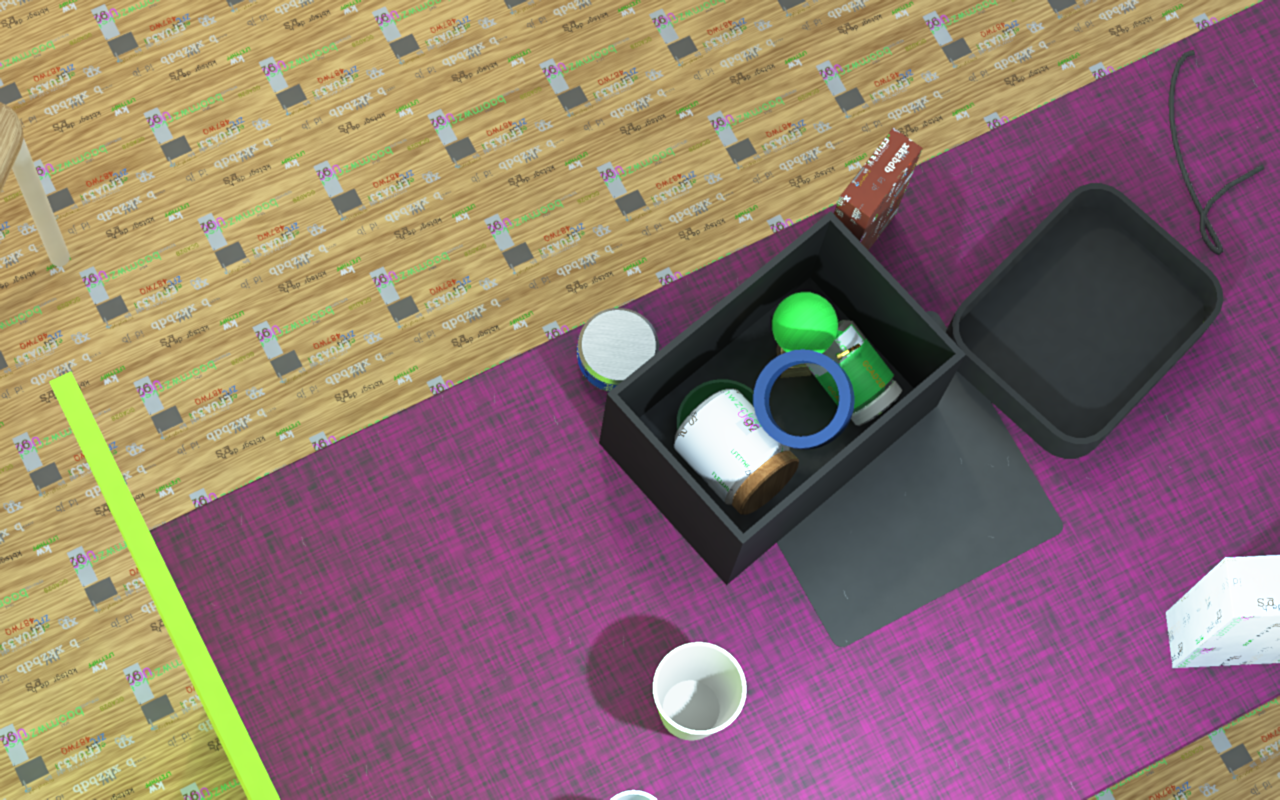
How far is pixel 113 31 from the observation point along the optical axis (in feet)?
12.785

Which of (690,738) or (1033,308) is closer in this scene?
(690,738)

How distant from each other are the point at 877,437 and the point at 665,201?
1237mm

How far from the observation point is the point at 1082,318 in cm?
287.4

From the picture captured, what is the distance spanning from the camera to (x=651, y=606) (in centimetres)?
275.3

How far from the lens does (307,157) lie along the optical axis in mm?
3856

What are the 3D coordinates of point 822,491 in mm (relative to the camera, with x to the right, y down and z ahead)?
(185, 93, 2719)

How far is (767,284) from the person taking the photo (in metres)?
2.740

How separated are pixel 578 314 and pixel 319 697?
1.206 metres

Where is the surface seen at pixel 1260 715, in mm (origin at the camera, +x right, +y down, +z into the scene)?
(853, 434, 3694)

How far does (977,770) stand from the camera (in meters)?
2.723

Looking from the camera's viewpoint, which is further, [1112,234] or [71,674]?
[71,674]

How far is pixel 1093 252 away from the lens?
9.509 feet

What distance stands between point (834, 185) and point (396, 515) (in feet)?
4.329

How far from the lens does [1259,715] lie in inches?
145.43

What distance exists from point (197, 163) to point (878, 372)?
142.6 centimetres

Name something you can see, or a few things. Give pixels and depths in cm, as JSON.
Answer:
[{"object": "jar", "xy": [735, 452], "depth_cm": 268.3}, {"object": "ball", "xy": [805, 323], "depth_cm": 270.2}]
